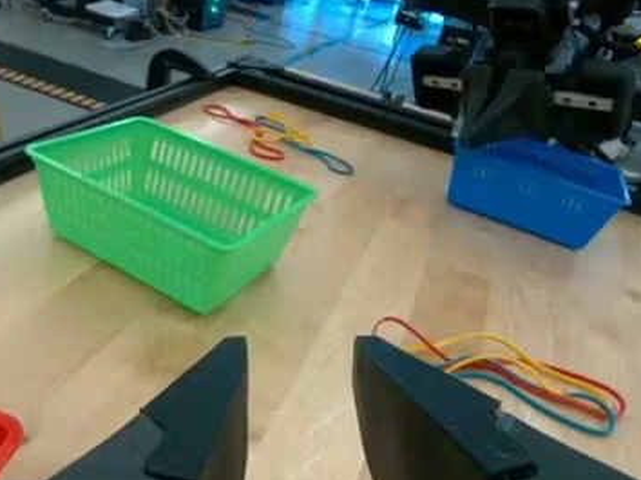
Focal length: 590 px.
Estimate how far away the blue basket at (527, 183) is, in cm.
48.7
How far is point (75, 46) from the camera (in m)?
4.16
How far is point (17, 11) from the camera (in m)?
4.64
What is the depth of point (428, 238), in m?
0.49
